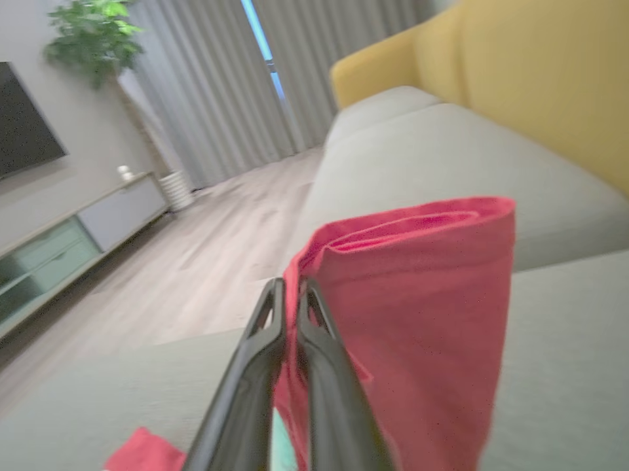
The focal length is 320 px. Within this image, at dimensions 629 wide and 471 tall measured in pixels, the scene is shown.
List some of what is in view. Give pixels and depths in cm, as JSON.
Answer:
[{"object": "red cloth", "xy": [424, 314], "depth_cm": 12.9}, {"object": "plant", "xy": [94, 33], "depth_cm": 258.2}]

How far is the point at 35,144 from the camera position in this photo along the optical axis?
2.11 m

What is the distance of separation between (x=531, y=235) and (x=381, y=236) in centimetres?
40.7

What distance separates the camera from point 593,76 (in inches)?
21.77

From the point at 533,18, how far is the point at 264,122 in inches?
123.66

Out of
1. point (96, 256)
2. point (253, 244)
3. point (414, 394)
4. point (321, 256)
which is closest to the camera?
point (321, 256)

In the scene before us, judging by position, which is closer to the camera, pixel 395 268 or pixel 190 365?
pixel 395 268

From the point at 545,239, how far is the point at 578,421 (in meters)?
0.31

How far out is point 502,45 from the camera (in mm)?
917

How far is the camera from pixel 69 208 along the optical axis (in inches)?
90.55

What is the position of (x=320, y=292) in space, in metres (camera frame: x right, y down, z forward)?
(0.002, 0.017, 0.095)

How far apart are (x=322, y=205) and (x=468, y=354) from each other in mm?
657

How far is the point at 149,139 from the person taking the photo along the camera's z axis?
10.486 feet

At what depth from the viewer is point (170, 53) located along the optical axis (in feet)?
11.16

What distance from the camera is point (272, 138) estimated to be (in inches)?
144.33

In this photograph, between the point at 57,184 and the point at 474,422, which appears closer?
the point at 474,422

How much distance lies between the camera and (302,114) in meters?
3.53

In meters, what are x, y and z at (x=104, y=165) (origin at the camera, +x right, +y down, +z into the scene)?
(-1.864, -0.625, 2.759)
